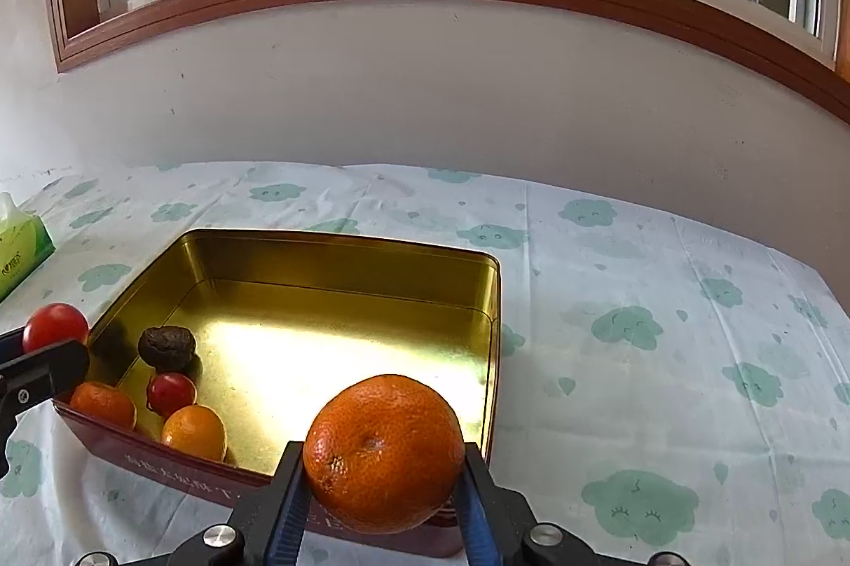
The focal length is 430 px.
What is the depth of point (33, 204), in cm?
55.2
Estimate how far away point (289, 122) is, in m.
0.610
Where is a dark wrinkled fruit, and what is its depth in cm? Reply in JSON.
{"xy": [163, 347], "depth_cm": 24.6}
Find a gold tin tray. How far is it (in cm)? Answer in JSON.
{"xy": [291, 319], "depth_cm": 30.1}
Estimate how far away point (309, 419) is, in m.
0.241
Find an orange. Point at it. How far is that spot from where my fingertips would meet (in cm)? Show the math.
Where the fingertips would meet: at (384, 462), depth ≈ 12.9 cm
Orange: at (385, 448), depth ≈ 9.7 cm
Ahead = object depth − fingertip depth = 9.7 − 12.9 = -3.2 cm
Right of the fingertips ≈ 0.0 cm
Down from the fingertips ≈ -1.3 cm
Total distance = √(ahead² + right² + down²) = √((-3.2)² + 0.0² + (-1.3)²) = 3.5 cm
